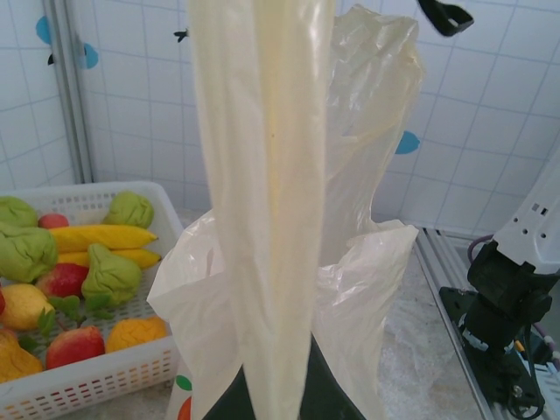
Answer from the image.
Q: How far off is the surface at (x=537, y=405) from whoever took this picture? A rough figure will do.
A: Somewhere near 40 cm.
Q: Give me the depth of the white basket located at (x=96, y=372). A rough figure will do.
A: Approximately 27 cm.
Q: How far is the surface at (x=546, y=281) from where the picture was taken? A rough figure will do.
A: The camera is 39 cm from the surface at (x=546, y=281).
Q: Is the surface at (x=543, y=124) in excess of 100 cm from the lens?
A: No.
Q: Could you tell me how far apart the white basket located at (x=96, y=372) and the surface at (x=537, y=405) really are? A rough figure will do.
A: Approximately 48 cm.
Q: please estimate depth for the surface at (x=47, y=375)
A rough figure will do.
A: It's roughly 26 cm from the lens.
